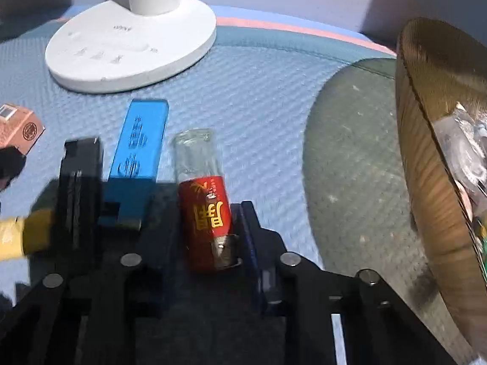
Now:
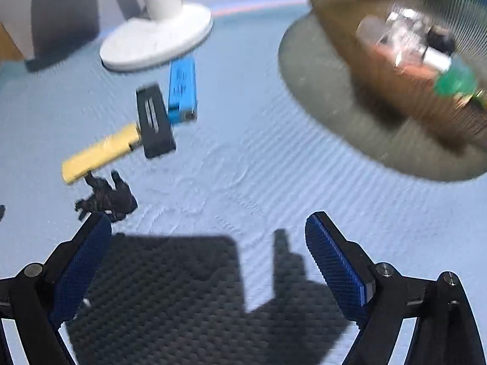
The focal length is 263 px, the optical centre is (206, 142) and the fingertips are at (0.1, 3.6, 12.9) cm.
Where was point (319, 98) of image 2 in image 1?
[350, 241]
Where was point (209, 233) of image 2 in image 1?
out of view
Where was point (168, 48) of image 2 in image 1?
[137, 71]
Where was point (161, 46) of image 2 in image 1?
[129, 62]
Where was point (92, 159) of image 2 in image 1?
out of view
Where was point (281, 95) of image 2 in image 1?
[297, 222]
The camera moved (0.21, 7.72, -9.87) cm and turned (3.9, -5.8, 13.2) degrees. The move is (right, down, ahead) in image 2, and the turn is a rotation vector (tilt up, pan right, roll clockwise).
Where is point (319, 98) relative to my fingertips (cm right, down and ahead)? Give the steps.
In image 1: (350, 241)
Lens distortion: too large to triangulate
Depth by eye ≈ 20.2 cm
Right of the camera ≈ 9.5 cm
Down from the camera ≈ -3.7 cm
From the fingertips = (right, down, depth) − fingertips = (9.5, -3.7, 20.2) − (0.1, 3.6, 12.9) = (9.4, -7.3, 7.3) cm
Is that point where the fingertips would close? no
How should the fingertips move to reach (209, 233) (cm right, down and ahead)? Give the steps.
In image 1: out of view, so can't triangulate
Depth by eye ≈ 15.5 cm
Right of the camera ≈ 0.2 cm
Down from the camera ≈ 5.6 cm
From the fingertips = (right, down, depth) − fingertips = (0.2, 5.6, 15.5) − (0.1, 3.6, 12.9) = (0.1, 2.0, 2.6) cm
Is that point where the fingertips would close? no
